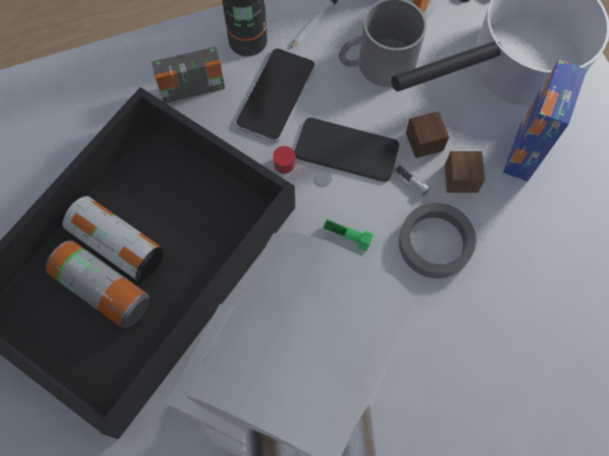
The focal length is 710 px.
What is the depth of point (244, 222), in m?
0.98
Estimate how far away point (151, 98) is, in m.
0.97
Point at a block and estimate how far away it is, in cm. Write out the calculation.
Position in the image: (464, 172)
Opposite edges: (464, 151), (464, 192)
Size in pixels = 192 − 151 = 41 px
True size ≈ 5.7 cm
Distance from the camera = focal length × true size / size in pixels = 710 × 5.7 / 41 = 98.7 cm
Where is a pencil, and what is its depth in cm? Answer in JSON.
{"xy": [313, 22], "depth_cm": 109.4}
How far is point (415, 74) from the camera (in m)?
0.93
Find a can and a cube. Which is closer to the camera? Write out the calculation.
Can: pixel (97, 284), depth ≈ 89.4 cm
Cube: pixel (426, 134), depth ≈ 98.7 cm
Comparison: 89.4 < 98.7
Closer to the camera: can
